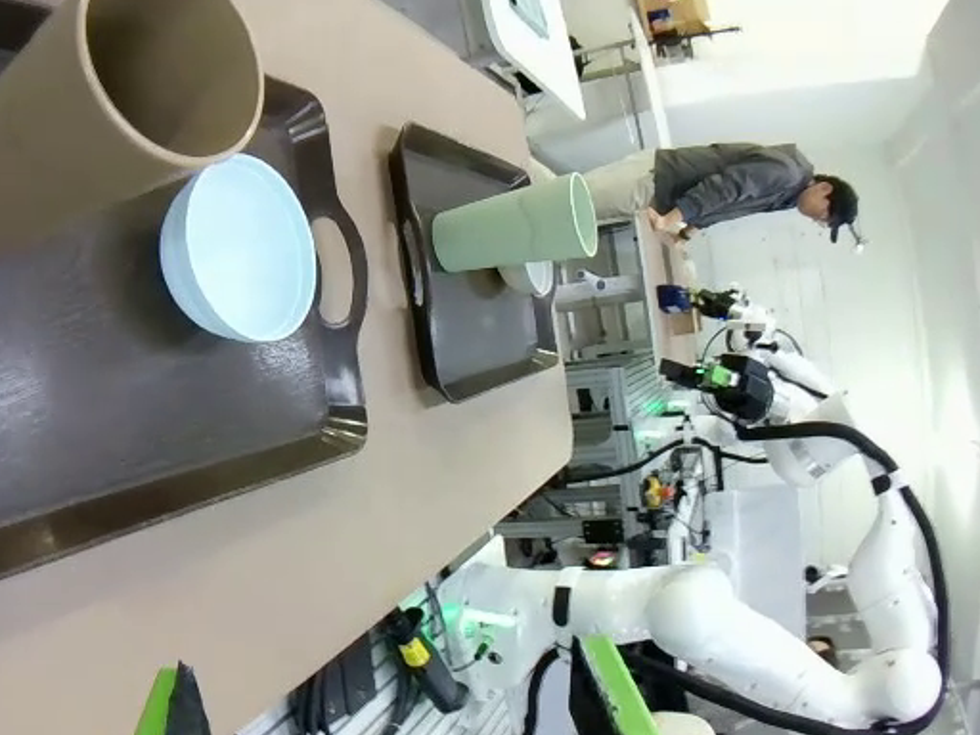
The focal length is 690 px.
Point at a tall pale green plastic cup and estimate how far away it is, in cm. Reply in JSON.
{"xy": [542, 219], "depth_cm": 64.4}
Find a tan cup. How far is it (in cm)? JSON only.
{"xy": [134, 92], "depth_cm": 25.8}
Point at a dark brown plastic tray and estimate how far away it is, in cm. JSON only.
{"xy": [44, 410], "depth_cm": 31.7}
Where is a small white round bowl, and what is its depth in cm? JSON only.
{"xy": [240, 274], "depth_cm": 38.6}
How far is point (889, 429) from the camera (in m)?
4.053
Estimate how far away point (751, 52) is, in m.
3.476
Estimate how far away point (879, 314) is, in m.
3.931
